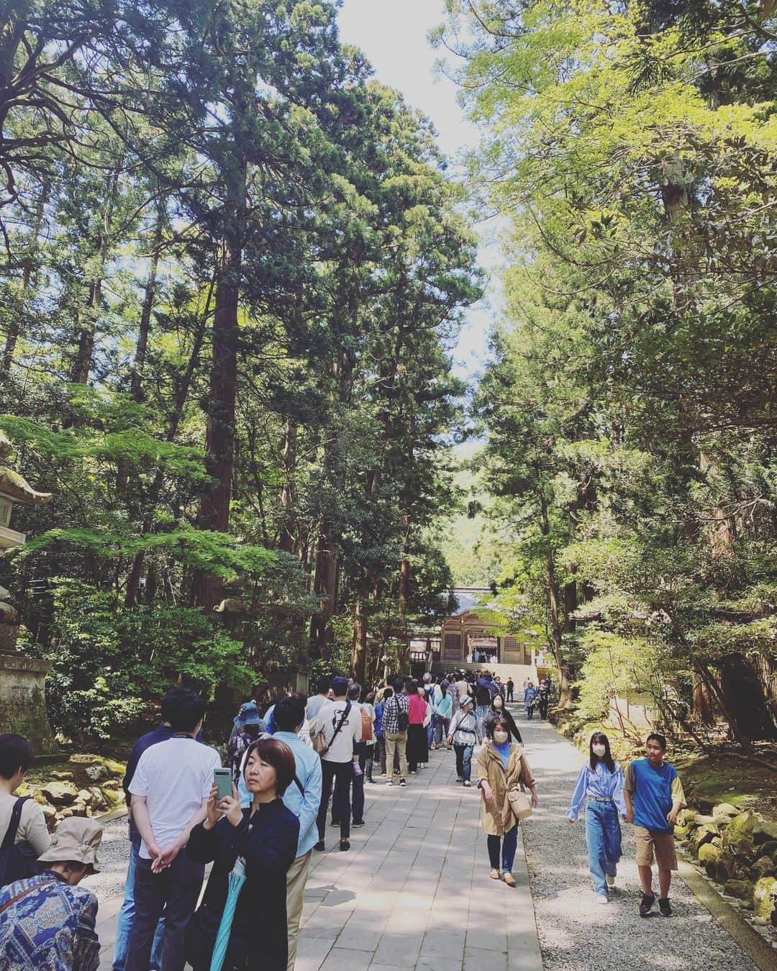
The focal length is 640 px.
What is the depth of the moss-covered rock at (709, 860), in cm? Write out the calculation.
Endpoints: (711, 842), (708, 876)
Real size ≈ 33.7 cm
Size in the image = sqrt((711 - 708)^2 + (876 - 842)^2) = 34 px
Distance = focal length * real size / size in the image = 640 * 33.7 / 34 = 634.4 cm
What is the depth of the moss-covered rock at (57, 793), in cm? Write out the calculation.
Endpoints: (41, 790), (78, 790)
Real size ≈ 39.6 cm
Size in the image = 78 - 41 = 37 px
Distance = focal length * real size / size in the image = 640 * 39.6 / 37 = 685.0 cm
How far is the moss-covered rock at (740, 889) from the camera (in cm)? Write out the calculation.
Endpoints: (724, 890), (753, 890)
Real size ≈ 25.5 cm
Size in the image = 753 - 724 = 29 px
Distance = focal length * real size / size in the image = 640 * 25.5 / 29 = 562.8 cm
